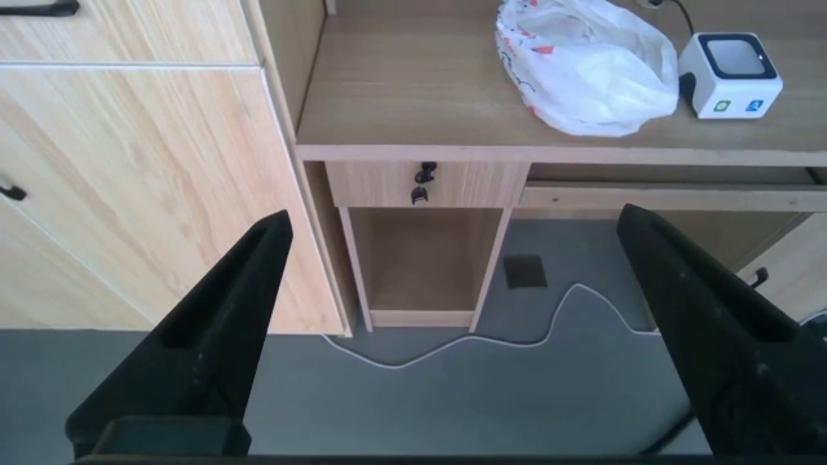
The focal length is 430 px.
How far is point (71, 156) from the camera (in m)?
0.57
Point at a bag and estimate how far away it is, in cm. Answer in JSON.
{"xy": [588, 65], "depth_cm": 52.6}
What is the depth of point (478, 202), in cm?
67.5
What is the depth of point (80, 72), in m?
0.48
